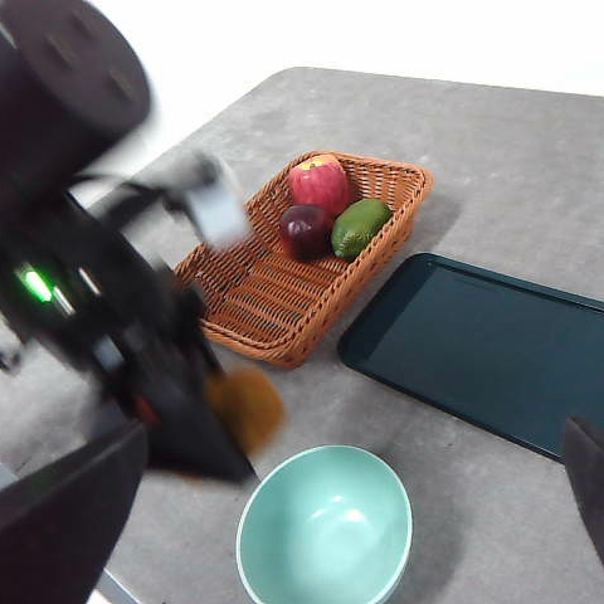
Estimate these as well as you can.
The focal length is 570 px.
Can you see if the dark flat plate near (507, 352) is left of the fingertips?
no
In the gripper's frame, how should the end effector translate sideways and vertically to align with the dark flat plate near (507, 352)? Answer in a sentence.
To center the dark flat plate near (507, 352) on the tool axis, the gripper moves 13.7 cm right and 15.5 cm down.
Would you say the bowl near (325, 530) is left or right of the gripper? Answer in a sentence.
Horizontally, the bowl is offset from the gripper to the left.
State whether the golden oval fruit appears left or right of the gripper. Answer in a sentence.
The golden oval fruit is positioned to the gripper's left.
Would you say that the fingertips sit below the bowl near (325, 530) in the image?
No.
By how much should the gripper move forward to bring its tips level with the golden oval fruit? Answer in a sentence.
Projected onto the approach axis, the distance from the fingertips to the golden oval fruit comes to 15.6 cm.
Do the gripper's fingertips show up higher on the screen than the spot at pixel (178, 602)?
Yes.
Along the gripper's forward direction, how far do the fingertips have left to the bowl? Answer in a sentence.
The fingertips would draw level with the bowl after a forward move of 23.4 cm.
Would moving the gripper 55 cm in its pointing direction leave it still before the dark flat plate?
no
